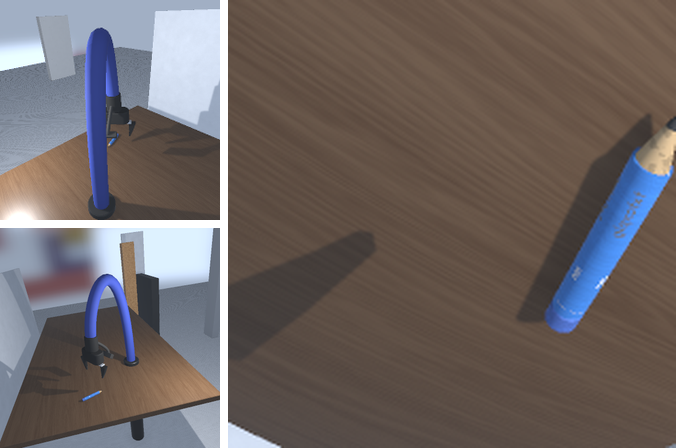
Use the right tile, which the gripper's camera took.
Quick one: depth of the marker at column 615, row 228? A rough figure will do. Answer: about 17 cm
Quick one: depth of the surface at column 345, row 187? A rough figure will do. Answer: about 20 cm
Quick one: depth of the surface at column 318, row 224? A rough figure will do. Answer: about 22 cm
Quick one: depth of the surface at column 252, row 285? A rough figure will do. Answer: about 26 cm
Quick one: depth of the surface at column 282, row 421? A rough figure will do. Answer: about 39 cm
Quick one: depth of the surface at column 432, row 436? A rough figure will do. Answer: about 35 cm
